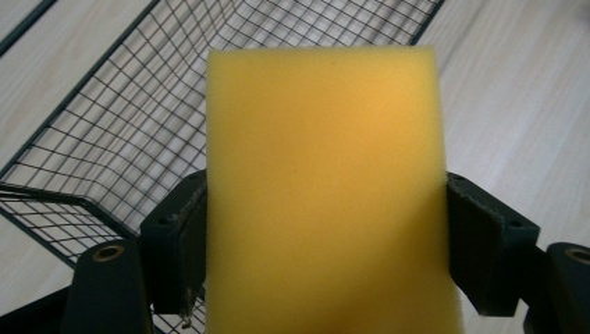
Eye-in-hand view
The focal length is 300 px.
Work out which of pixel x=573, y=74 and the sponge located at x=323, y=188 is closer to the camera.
the sponge located at x=323, y=188
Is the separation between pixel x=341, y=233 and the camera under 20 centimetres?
yes
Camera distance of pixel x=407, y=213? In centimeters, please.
~7.9 centimetres
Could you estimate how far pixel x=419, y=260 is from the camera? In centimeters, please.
~7.9 centimetres
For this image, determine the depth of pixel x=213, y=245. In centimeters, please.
~7.9 centimetres
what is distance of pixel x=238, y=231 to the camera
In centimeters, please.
~7.8 centimetres
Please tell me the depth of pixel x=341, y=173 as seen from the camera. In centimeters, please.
~7.9 centimetres
